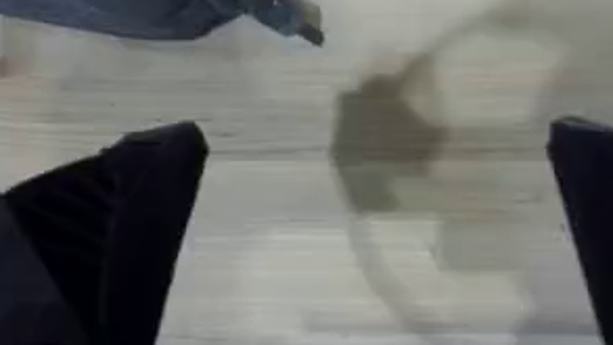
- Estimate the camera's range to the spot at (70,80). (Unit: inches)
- 16.6 inches
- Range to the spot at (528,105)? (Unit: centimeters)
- 37.4 centimeters
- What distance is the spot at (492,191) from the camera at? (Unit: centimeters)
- 38.3 centimeters
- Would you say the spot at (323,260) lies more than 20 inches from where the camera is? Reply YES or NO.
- NO
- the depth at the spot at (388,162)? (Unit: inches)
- 15.4 inches
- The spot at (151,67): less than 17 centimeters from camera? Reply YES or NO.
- NO
